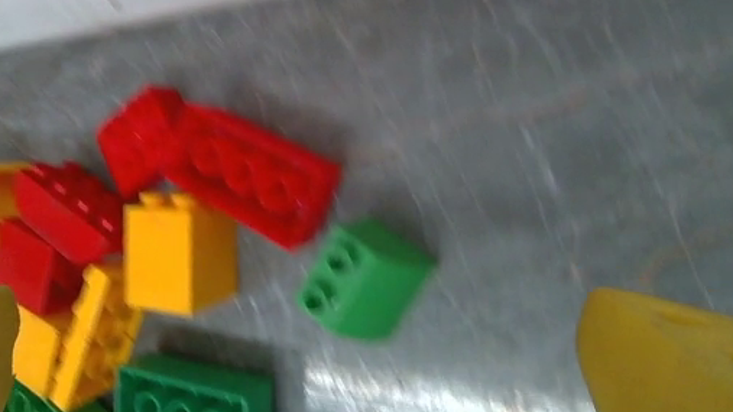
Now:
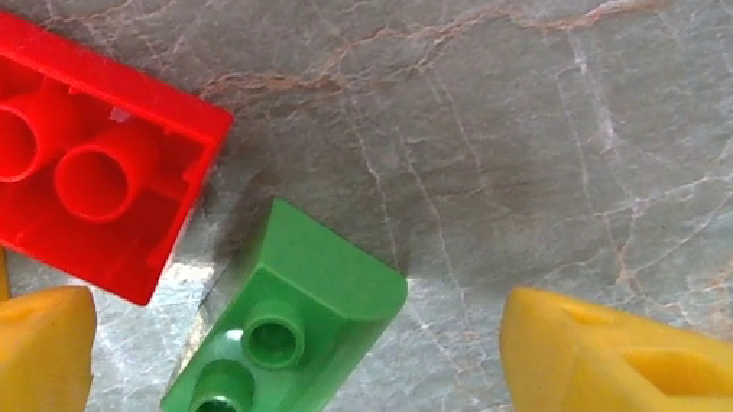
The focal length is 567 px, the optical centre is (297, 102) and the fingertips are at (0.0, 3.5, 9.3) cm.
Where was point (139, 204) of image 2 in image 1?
[292, 206]
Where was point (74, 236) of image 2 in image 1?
[264, 218]
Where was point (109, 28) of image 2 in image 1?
[289, 128]
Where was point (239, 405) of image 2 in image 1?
[325, 298]
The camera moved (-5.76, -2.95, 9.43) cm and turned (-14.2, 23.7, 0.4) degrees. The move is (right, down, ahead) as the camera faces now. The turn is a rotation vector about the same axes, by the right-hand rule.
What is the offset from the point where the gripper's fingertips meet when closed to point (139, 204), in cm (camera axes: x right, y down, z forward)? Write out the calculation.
Same point in image 1: (292, 206)
Lens distortion: small
Without the rotation = (292, 206) rotated by (14.2, -23.7, -0.4) degrees = (43, 66)
Disparity in y = 66 - 204 = -138 px
Pixels from centre = 66 - 102 = -36 px
Depth = (focal length · move down - pixels from centre · move ahead) / disparity = (567 · (-2.95) - (-36) · 9.43) / (-138) = (-1672.65 - (-339.48)) / (-138) = -1333.17 / (-138) = 9.7 cm
Right of the camera = (x - centre x) · depth / focal length = (139 - 297) · 9.7 / 567 = -2.7 cm
Down from the camera = (y - centre y) · depth / focal length = (204 - 102) · 9.7 / 567 = 1.7 cm
Offset = (right, down, depth) - fingertips = (-2.7, 1.7, 9.7) - (0.0, 3.5, 9.3) = (-2.7, -1.8, 0.4) cm
Would the fingertips close on that exact spot? maybe
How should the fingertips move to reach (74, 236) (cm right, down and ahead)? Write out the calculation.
Same point in image 1: (264, 218)
Lens distortion: small
Without the rotation = (264, 218) rotated by (14.2, -23.7, -0.4) degrees = (10, 80)
Disparity in y = 80 - 236 = -156 px
Pixels from centre = 80 - 102 = -22 px
Depth = (focal length · move down - pixels from centre · move ahead) / disparity = (567 · (-2.95) - (-22) · 9.43) / (-156) = (-1672.65 - (-207.46)) / (-156) = -1465.19 / (-156) = 9.4 cm
Right of the camera = (x - centre x) · depth / focal length = (74 - 297) · 9.4 / 567 = -3.7 cm
Down from the camera = (y - centre y) · depth / focal length = (236 - 102) · 9.4 / 567 = 2.2 cm
Offset = (right, down, depth) - fingertips = (-3.7, 2.2, 9.4) - (0.0, 3.5, 9.3) = (-3.7, -1.3, 0.1) cm
Would the fingertips close on that exact spot? maybe
